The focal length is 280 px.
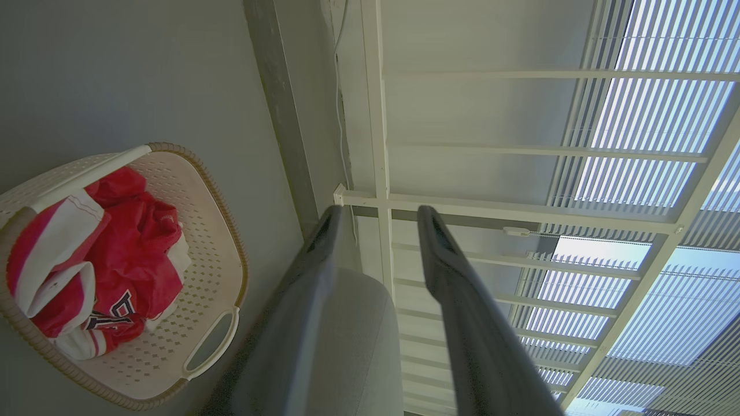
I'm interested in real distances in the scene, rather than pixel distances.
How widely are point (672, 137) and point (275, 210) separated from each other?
1.08 meters

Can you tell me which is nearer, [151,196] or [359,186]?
[151,196]

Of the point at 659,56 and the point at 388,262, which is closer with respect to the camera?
the point at 659,56

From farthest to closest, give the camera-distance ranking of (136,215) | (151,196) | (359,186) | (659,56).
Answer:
(359,186) → (659,56) → (151,196) → (136,215)

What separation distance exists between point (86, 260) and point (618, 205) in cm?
119.4

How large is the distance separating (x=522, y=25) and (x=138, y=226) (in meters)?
1.00

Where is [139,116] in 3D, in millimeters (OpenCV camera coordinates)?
(-342, -121, 405)

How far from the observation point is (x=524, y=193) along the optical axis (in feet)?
3.45

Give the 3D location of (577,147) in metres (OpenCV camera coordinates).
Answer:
(0.566, -0.139, 0.752)

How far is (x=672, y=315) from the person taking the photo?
1031 mm

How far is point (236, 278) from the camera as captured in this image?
1.481 ft

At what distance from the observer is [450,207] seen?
88.3 cm

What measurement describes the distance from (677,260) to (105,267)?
1.47 meters

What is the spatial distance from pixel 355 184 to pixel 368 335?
2.169ft

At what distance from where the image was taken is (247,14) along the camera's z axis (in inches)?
23.06

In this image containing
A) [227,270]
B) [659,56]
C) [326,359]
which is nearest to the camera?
[227,270]

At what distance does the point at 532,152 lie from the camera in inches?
28.87

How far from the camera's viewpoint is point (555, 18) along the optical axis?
75.4 centimetres

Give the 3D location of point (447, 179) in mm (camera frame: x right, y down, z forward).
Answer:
(305, -74, 1107)

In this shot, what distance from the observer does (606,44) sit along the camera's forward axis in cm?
67.7

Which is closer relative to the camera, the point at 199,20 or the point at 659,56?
the point at 199,20

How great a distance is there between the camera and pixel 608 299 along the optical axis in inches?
38.45

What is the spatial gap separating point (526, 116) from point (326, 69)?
0.66 metres
